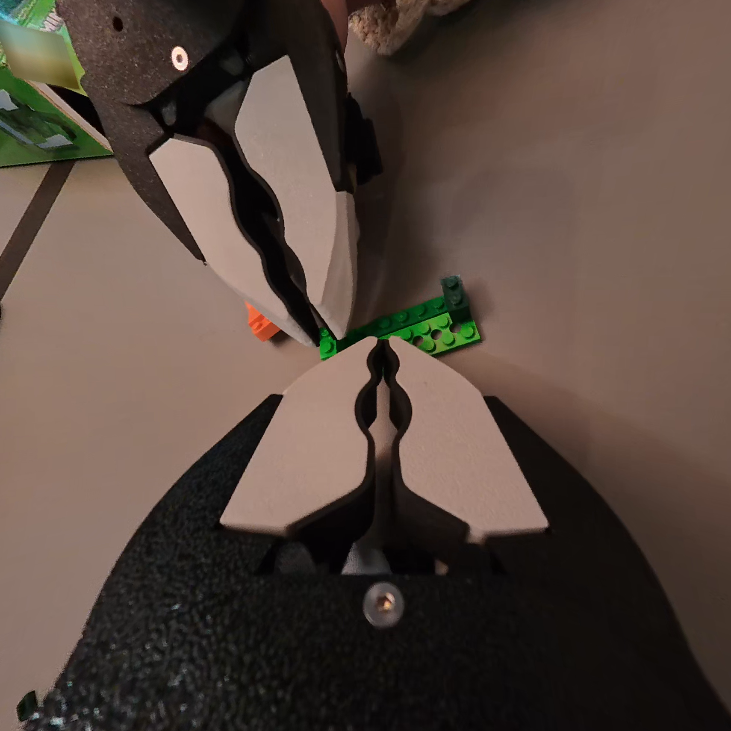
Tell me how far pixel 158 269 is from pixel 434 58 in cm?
21.3

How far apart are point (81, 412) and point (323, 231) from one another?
208 millimetres

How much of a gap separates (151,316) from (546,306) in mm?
227

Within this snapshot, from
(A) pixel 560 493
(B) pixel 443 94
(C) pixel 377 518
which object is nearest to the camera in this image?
(A) pixel 560 493

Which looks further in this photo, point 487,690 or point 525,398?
point 525,398

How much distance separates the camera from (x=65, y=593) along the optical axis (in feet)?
0.603

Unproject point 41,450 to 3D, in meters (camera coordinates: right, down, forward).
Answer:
(-0.205, 0.054, 0.229)

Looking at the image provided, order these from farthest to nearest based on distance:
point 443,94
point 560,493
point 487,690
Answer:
1. point 443,94
2. point 560,493
3. point 487,690

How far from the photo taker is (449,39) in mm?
193

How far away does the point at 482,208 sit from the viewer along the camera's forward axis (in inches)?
6.03

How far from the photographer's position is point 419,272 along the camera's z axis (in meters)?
0.157

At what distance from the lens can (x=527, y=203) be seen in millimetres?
145

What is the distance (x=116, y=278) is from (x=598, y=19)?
319mm

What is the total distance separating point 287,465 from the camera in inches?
2.99

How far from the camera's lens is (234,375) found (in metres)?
0.183

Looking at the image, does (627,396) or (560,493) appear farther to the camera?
(627,396)

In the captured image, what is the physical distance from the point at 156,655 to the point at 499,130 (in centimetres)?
21.0

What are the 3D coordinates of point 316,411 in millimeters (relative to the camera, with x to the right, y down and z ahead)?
(-13, 12, 91)

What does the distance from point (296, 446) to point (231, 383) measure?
0.115 m

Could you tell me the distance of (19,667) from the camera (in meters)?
0.182

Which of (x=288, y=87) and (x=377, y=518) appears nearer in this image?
(x=288, y=87)

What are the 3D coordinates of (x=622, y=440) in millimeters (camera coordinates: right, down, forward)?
(84, 24, 108)

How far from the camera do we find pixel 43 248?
31.6 centimetres
